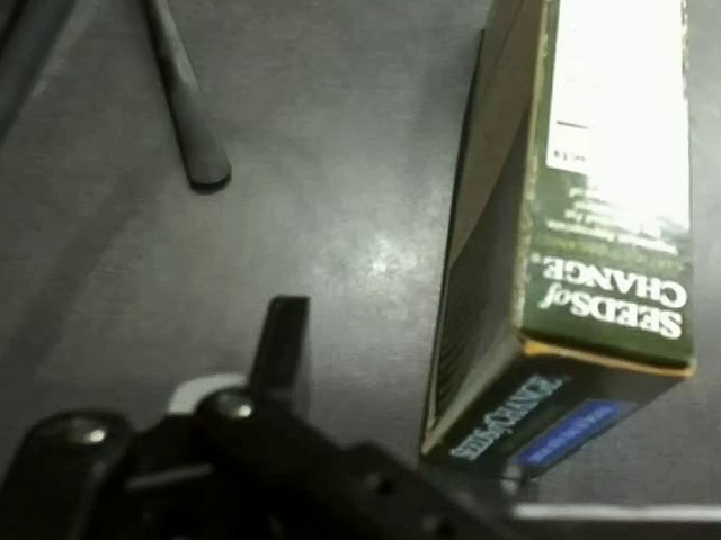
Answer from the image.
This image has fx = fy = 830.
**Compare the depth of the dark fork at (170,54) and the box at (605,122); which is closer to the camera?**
The box

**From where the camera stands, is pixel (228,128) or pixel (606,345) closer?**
Pixel (606,345)

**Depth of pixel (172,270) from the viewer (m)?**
About 0.276 metres

